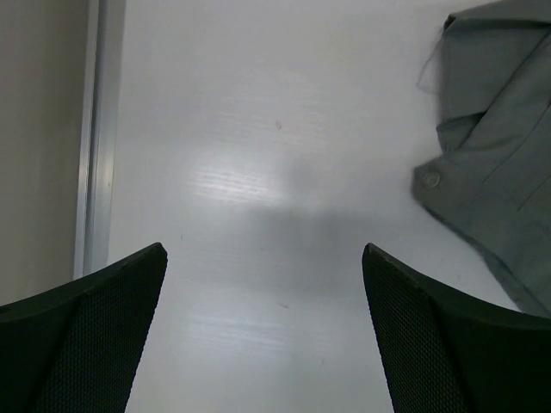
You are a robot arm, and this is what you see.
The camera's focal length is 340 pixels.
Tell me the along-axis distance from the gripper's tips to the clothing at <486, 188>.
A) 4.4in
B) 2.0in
A)
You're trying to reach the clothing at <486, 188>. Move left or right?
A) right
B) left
A)
